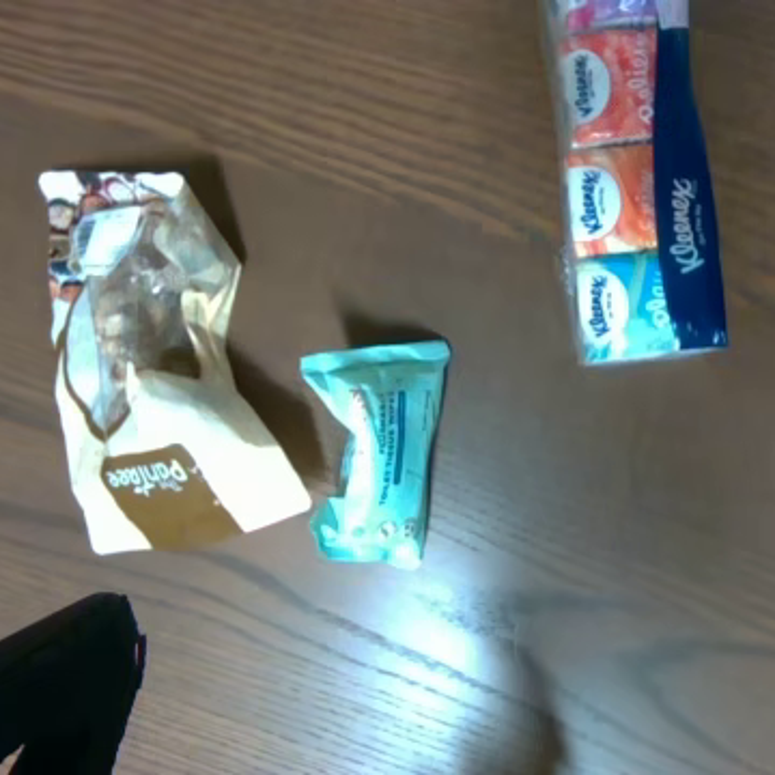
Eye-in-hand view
Lateral offset direction of the plastic packet located at <640, 255> relative to the TCP: left or right? Tell me briefly.
Right, no doubt.

Relative to my fingertips, how far to the side is the snack bag located at <179, 472>? Reply in plain English.
0.156m to the left to line up with the snack bag located at <179, 472>.

From the fingertips, how far forward (along the gripper axis) is the snack bag located at <179, 472>? Tell me briefly.
0.247m forward.

Give the distance from the end effector fingertips to the small teal soft packet located at <375, 384>. Tell me briefly.
About 0.277m straight-line.

